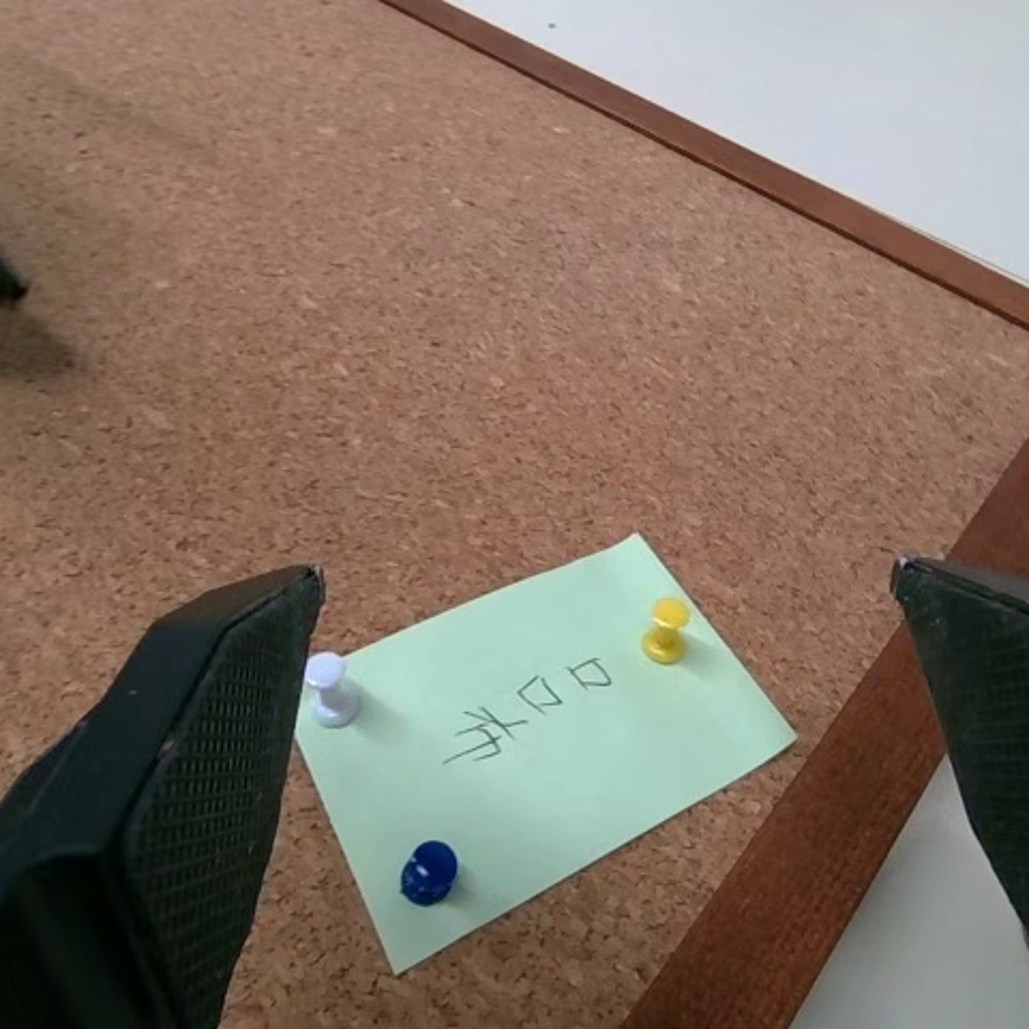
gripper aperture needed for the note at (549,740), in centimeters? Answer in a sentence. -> The note at (549,740) is roughly 5.0 cm across.
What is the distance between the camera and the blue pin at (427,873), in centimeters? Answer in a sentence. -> In this image, the depth of the blue pin at (427,873) is roughly 12.0 cm.
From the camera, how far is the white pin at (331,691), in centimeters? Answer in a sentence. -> Along the camera's viewing axis, the white pin at (331,691) is 13.8 cm out.
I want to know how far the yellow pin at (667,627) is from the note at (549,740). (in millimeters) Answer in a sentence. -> The real-world distance between the yellow pin at (667,627) and the note at (549,740) is approximately 28 mm.
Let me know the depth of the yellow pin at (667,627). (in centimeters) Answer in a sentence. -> Along the camera's viewing axis, the yellow pin at (667,627) is 14.6 cm out.
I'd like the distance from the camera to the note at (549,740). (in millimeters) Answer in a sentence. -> From the viewpoint of this photo, the note at (549,740) is 141 mm away.
